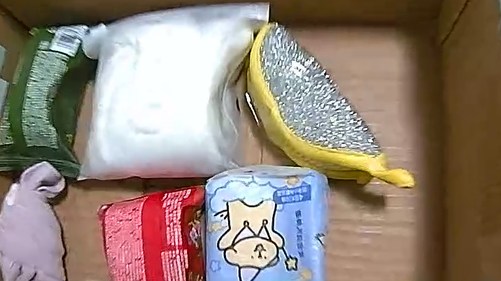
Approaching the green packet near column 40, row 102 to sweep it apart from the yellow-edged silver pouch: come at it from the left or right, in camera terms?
right

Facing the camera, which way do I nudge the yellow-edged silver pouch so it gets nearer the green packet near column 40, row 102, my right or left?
right

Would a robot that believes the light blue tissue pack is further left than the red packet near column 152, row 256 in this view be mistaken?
yes

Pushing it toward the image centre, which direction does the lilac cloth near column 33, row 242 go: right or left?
right

